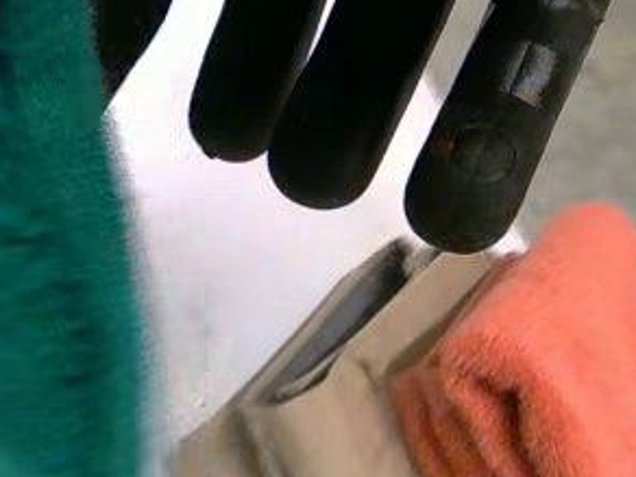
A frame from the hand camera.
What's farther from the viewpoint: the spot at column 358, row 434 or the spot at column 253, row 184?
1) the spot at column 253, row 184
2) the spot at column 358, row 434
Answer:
1) the spot at column 253, row 184
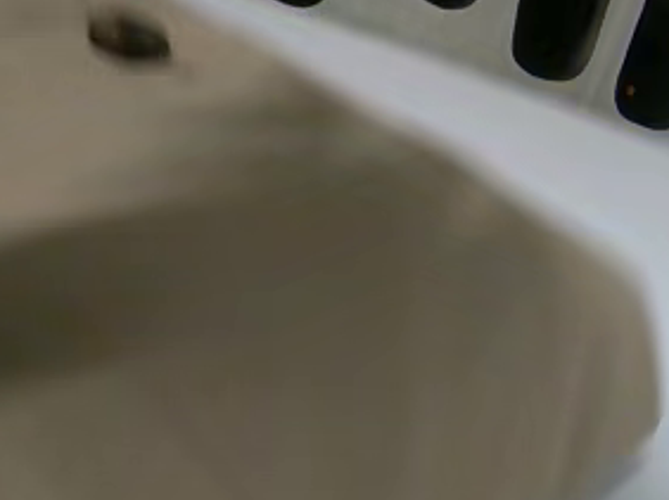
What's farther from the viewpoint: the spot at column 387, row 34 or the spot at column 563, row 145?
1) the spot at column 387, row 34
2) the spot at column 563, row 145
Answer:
1) the spot at column 387, row 34
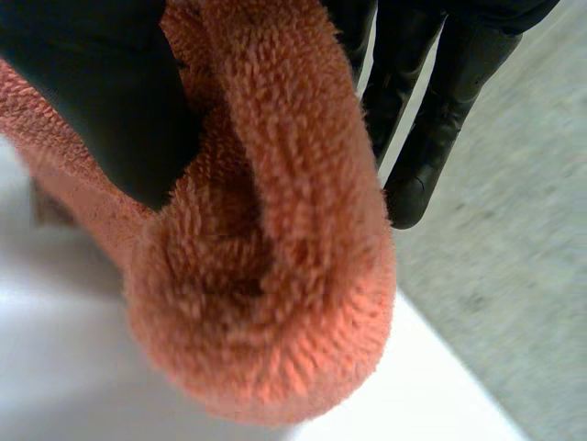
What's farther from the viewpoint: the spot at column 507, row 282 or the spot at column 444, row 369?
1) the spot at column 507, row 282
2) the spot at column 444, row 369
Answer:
1) the spot at column 507, row 282
